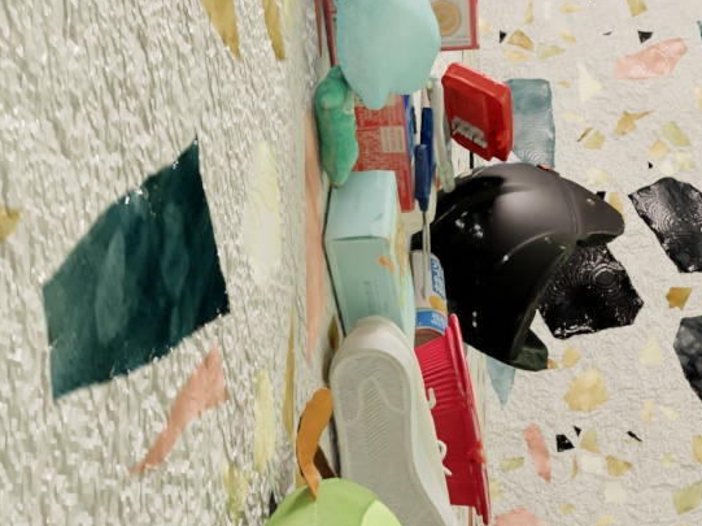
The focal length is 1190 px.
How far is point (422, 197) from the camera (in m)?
1.029
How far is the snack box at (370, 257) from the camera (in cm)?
95.8
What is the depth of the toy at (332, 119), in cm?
88.4
